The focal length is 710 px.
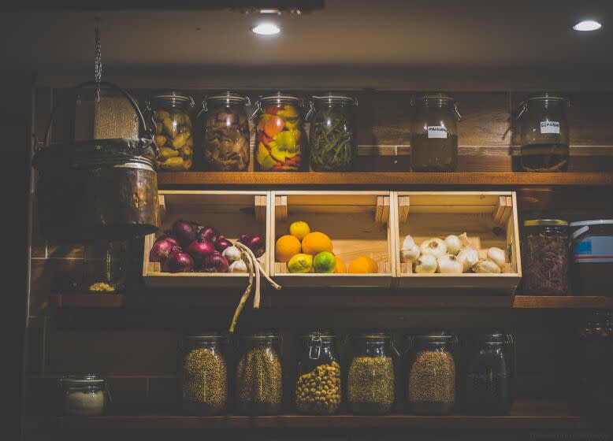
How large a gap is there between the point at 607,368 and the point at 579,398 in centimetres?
16

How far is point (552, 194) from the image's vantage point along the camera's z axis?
282 cm

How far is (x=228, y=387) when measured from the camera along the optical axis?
8.79ft

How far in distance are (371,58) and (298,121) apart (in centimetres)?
37

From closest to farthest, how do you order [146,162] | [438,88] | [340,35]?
1. [146,162]
2. [340,35]
3. [438,88]

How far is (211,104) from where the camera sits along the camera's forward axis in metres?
2.76

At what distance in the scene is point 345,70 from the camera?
2879 millimetres

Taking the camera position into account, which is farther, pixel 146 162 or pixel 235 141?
pixel 235 141

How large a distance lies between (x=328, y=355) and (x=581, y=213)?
124 cm

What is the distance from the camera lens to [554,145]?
2.75m

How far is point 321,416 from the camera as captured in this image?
8.34ft

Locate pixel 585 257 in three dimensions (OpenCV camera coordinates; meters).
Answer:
(1.05, 0.14, 2.69)

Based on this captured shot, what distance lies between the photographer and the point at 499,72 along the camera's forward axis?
2914 mm

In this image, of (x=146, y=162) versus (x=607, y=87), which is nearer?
(x=146, y=162)

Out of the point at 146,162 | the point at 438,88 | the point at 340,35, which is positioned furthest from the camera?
the point at 438,88

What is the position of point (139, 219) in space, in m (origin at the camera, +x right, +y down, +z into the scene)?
(-0.41, 0.00, 1.73)

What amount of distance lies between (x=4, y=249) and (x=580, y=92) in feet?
8.25

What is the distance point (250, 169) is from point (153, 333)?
78cm

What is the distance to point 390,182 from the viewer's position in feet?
8.75

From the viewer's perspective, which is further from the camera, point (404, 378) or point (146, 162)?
point (404, 378)

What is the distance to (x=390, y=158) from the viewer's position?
2965mm

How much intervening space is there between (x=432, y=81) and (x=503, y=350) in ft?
3.71

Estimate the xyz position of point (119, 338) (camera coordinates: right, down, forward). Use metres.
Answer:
(-0.76, 0.48, 2.89)
